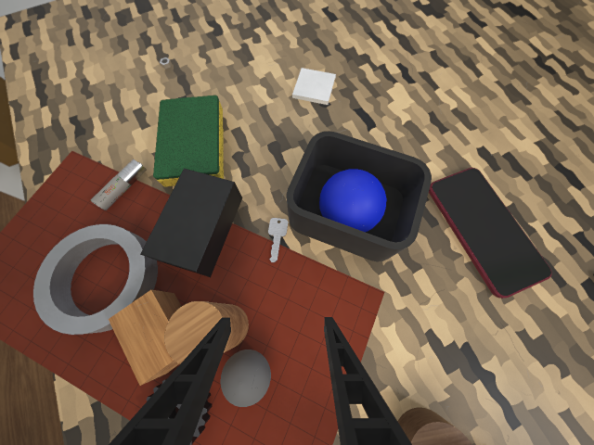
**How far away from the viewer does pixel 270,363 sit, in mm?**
I'd estimate 246 millimetres.

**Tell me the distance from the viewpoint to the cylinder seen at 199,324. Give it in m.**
Somewhere near 0.177 metres.

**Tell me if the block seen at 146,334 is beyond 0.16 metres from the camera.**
yep

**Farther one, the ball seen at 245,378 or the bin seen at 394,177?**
Looks like the bin.

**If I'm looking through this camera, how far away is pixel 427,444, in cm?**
Estimated at 19.9 centimetres.

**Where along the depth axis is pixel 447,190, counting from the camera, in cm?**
Pixel 447,190 sits about 29.8 centimetres away.

